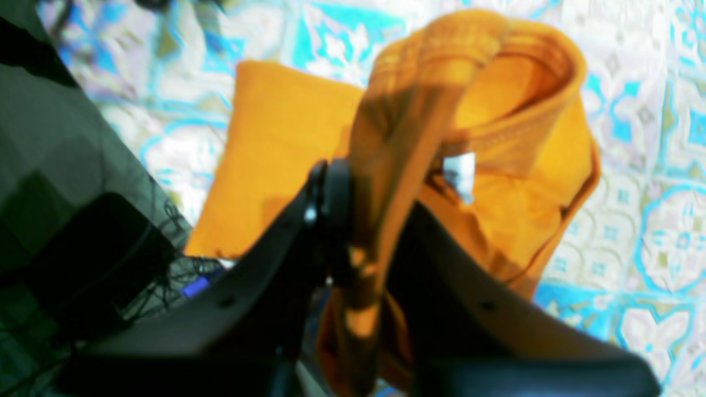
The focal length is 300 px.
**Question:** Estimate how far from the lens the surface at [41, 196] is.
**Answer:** Around 93.6 cm.

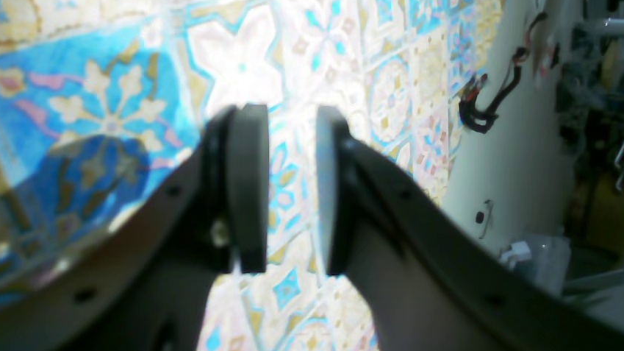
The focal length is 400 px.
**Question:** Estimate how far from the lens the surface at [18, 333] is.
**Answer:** Around 4.9 cm.

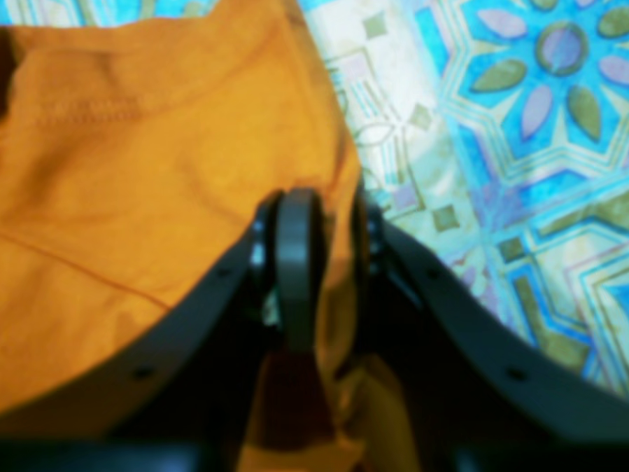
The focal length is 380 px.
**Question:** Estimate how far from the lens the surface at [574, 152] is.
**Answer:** Around 12.4 cm.

